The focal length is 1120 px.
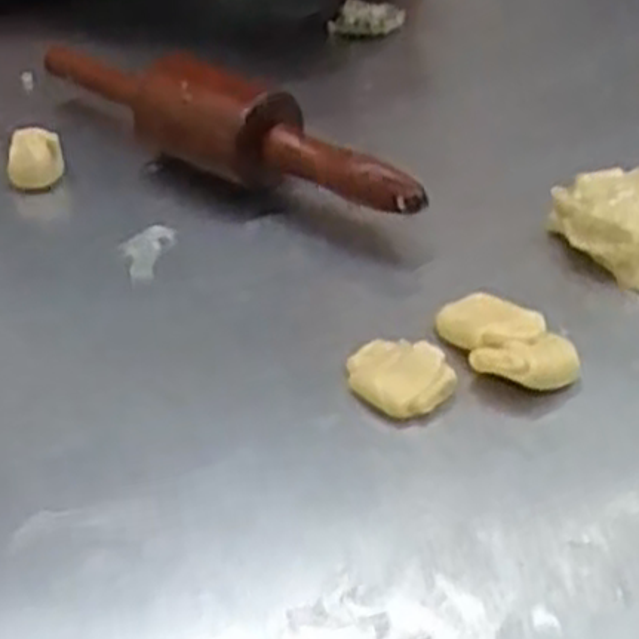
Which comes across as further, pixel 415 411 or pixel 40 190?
pixel 40 190

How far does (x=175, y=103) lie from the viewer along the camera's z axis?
670 mm

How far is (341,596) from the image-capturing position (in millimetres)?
432

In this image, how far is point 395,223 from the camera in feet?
2.005

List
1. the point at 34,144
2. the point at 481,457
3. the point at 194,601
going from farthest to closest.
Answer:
the point at 34,144 > the point at 481,457 > the point at 194,601

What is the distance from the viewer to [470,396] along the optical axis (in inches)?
20.53

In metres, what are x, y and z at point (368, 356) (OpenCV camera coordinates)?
(0.023, 0.017, 0.530)

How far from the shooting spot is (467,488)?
47.4 centimetres

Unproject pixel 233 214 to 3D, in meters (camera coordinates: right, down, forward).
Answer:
(-0.050, -0.061, 0.647)

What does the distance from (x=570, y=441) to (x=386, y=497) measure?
0.087 metres

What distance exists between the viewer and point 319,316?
0.571 metres

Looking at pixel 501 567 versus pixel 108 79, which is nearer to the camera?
pixel 501 567

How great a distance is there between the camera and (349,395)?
0.517 m

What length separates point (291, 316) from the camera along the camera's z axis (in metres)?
0.572

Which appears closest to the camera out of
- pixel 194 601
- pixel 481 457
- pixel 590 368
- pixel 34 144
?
pixel 194 601

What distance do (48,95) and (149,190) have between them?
0.429ft

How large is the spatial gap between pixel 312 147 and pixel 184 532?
257mm

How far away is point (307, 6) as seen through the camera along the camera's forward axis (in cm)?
84.9

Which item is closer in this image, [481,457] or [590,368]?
[481,457]

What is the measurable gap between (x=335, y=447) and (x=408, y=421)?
0.118 ft

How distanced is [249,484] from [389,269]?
0.168 meters

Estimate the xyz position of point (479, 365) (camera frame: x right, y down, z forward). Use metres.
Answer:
(0.073, 0.021, 0.522)

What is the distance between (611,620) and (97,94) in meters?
0.475
